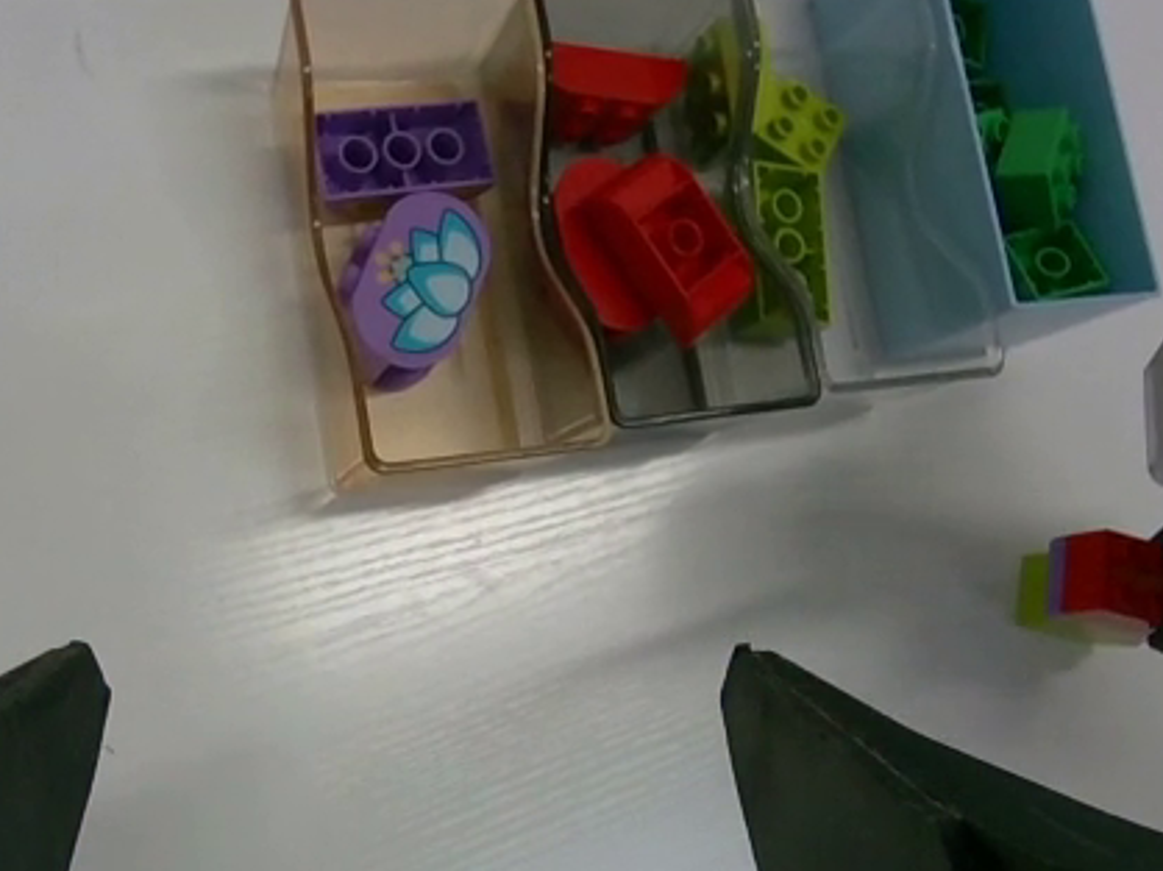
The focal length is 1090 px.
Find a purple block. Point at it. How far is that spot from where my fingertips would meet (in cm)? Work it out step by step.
Where the fingertips would meet: pixel (409, 674), depth ≈ 14.9 cm
Purple block: pixel (382, 154), depth ≈ 37.6 cm
Forward = object depth - fingertip depth = 37.6 - 14.9 = 22.7 cm
Right of the fingertips ≈ -2.0 cm
Down from the fingertips ≈ -15.1 cm
Distance = √(forward² + right² + down²) = √(22.7² + (-2.0)² + (-15.1)²) = 27.3 cm
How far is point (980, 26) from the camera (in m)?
0.461
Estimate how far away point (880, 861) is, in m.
0.097
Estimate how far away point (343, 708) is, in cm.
37.1
